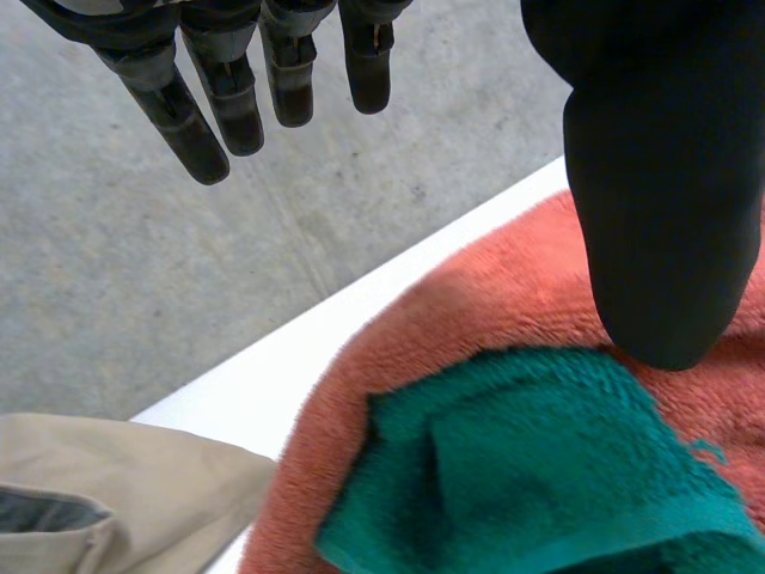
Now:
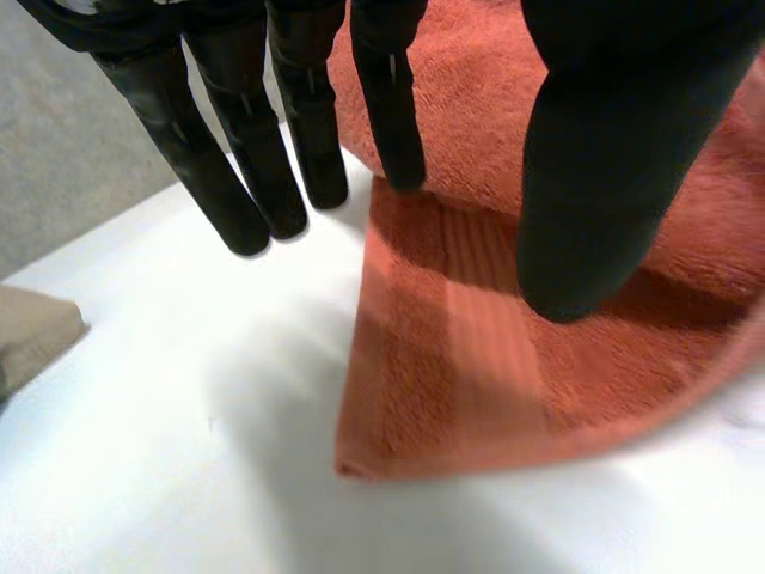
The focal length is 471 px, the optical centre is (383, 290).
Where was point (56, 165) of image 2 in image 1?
[212, 297]
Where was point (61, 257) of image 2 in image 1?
[210, 384]
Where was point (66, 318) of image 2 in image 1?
[264, 478]
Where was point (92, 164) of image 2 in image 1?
[241, 294]
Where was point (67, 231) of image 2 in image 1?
[213, 357]
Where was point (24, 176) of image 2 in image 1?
[185, 308]
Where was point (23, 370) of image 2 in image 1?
[227, 534]
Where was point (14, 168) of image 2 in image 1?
[179, 301]
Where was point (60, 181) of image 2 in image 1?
[213, 311]
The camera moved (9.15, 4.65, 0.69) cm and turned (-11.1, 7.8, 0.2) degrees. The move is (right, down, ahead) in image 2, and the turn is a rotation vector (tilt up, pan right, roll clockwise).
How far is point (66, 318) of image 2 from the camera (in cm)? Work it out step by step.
Same point in image 1: (264, 478)
Lens distortion: small
With the camera's turn undone = (264, 478) rotated by (11.1, -7.8, -0.2) degrees = (202, 385)
Parallax in x = 202 - 66 = 136 px
Pixels from centre = 202 - 383 = -181 px
Depth = (focal length × move right - pixels from centre × move ahead) / parallax = (471 × 9.15 - (-181) × 0.69) / 136 = (4309.65 - (-124.89)) / 136 = 4434.54 / 136 = 32.6 cm
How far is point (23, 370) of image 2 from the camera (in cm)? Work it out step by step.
Same point in image 1: (227, 534)
Lens distortion: small
With the camera's turn undone = (227, 534) rotated by (11.1, -7.8, -0.2) degrees = (168, 438)
Parallax in x = 168 - 23 = 145 px
Pixels from centre = 168 - 383 = -215 px
Depth = (focal length × move right - pixels from centre × move ahead) / parallax = (471 × 9.15 - (-215) × 0.69) / 145 = (4309.65 - (-148.35)) / 145 = 4458 / 145 = 30.7 cm
